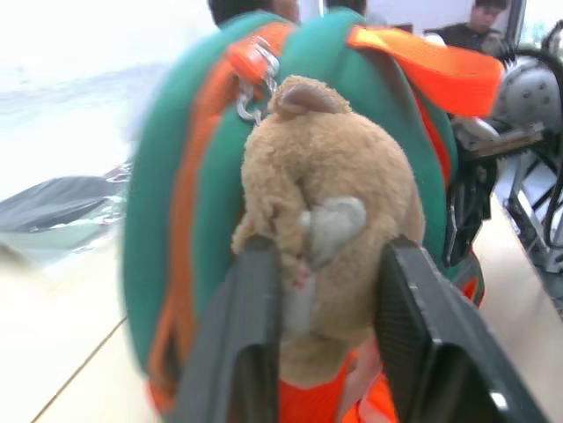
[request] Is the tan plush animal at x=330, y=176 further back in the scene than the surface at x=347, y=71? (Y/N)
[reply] N
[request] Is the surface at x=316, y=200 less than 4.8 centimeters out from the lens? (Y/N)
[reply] N
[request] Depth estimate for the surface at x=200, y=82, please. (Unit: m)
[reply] 0.129
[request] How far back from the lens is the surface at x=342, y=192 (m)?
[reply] 0.085
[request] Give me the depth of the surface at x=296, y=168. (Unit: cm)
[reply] 8.8
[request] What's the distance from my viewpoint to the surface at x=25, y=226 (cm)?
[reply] 53.2
